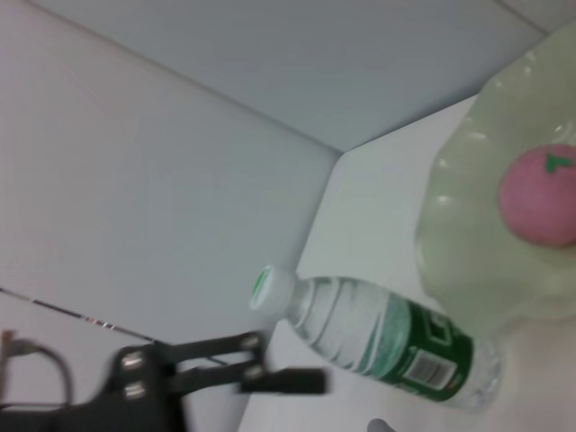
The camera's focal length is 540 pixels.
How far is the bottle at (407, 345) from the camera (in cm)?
37.0
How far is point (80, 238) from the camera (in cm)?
73.0
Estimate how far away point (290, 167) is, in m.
0.828
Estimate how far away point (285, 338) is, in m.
0.748
